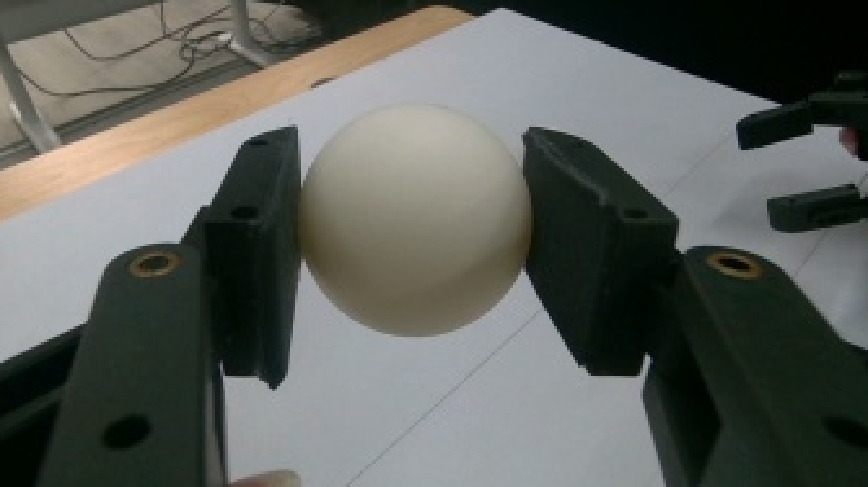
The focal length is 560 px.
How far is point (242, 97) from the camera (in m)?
0.557
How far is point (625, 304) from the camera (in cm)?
8.5
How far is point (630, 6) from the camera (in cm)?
122.9
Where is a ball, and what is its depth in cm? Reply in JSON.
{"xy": [415, 208], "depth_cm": 9.9}
